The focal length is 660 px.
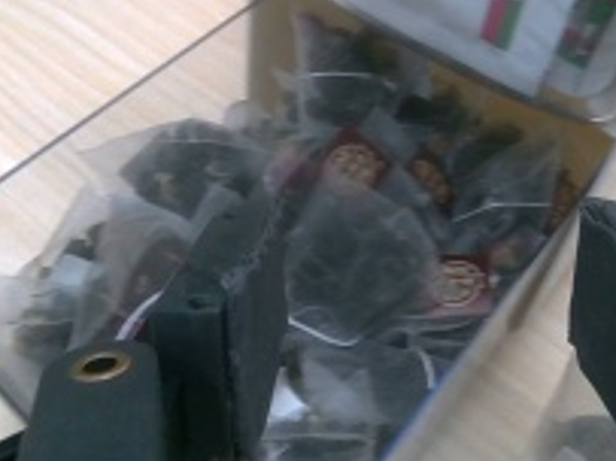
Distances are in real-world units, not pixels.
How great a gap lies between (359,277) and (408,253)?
0.050 ft

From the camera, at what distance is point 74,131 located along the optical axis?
0.18 meters

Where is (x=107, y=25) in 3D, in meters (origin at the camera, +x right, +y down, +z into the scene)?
(-0.100, -0.104, 0.339)

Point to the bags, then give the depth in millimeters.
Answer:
[365, 247], 187 millimeters

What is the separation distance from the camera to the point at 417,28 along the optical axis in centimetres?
15.7

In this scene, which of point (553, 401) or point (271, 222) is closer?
point (271, 222)

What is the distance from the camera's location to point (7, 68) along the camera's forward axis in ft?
1.01

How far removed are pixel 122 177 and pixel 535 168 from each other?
12.3 centimetres

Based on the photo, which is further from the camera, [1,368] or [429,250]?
[429,250]

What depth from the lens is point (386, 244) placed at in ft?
0.61

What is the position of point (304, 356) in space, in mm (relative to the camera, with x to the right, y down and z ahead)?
(0, 34, 180)

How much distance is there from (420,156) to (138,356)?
0.484ft

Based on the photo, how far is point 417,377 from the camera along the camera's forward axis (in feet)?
0.56

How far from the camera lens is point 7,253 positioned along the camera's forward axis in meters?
0.18

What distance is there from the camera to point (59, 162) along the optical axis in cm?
18.4

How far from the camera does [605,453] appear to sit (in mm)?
159

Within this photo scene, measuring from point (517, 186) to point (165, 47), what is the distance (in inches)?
8.19

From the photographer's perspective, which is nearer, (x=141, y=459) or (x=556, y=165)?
(x=141, y=459)
